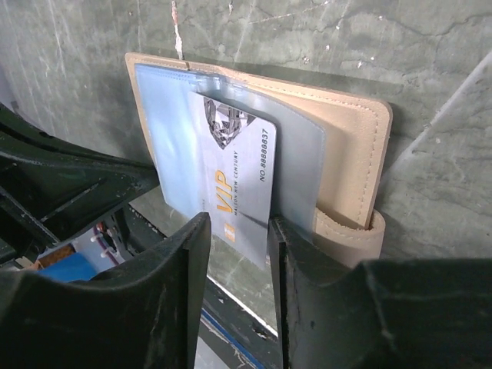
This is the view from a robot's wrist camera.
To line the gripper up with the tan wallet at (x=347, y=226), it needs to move 3.9 centimetres to the right.
